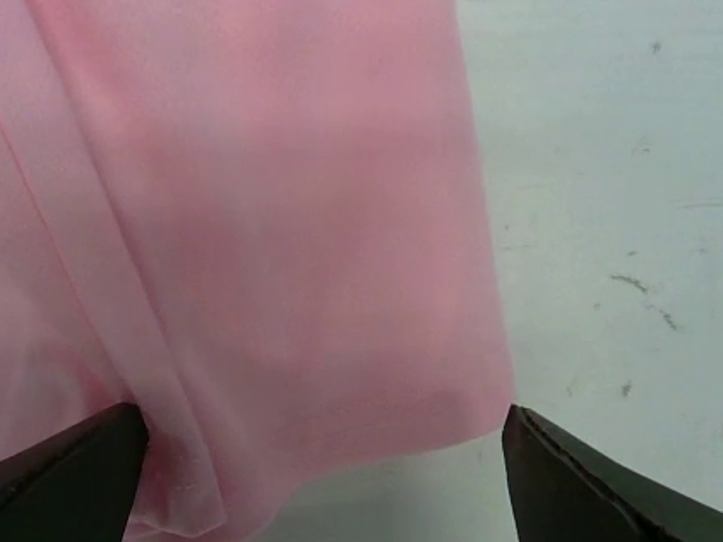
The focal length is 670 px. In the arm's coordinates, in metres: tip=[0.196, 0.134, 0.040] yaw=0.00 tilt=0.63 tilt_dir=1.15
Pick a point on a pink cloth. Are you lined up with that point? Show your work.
Pink cloth: pixel (158, 168)
Where the gripper would land if lowered vertically: (297, 381)
Error right in the picture: about -0.031 m
Error up in the picture: about 0.053 m
Picture right, in the arm's axes = (cos(yaw), sin(yaw)) = (cos(0.00), sin(0.00)) = (1.000, 0.000)
Picture up, in the arm's axes = (-sin(yaw), cos(yaw)) = (0.000, 1.000)
Move = error right * picture right + error up * picture up = -0.031 * (1.000, 0.000) + 0.053 * (0.000, 1.000) = (-0.031, 0.053) m
New position = tip + move = (0.196, 0.134) + (-0.031, 0.053) = (0.165, 0.187) m
Length of the move = sqrt((-0.031)^2 + 0.053^2) = 0.061 m
Lined up (within 0.02 m)? 0.061 >= 0.02, so no
